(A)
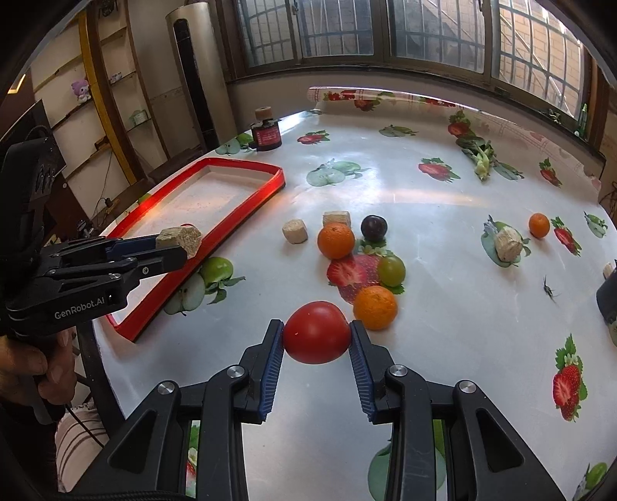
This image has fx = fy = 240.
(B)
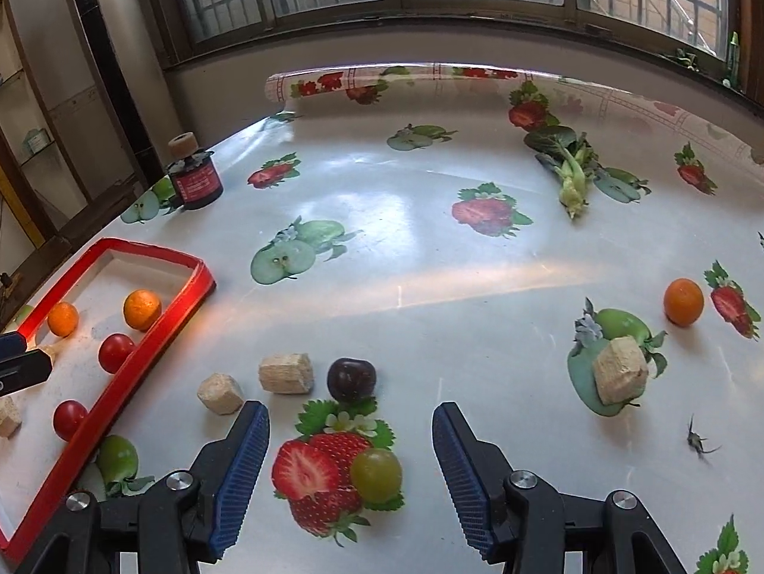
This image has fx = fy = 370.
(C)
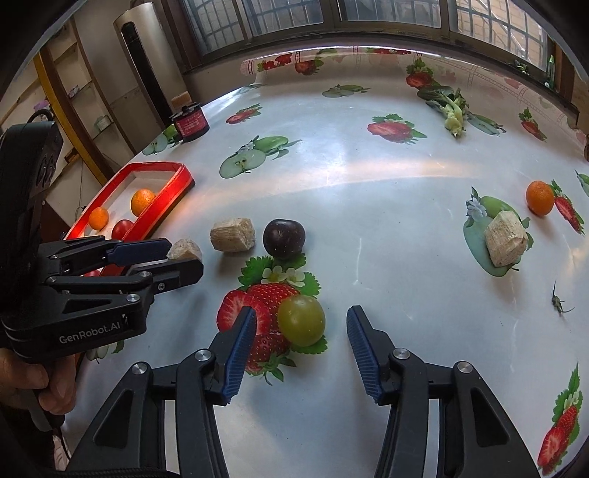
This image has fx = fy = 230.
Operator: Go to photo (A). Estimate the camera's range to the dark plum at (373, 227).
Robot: About 24 cm
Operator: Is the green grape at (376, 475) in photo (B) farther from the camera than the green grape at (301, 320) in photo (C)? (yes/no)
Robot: Yes
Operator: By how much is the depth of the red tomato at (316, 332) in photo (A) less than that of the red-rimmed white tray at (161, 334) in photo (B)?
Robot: 15 cm
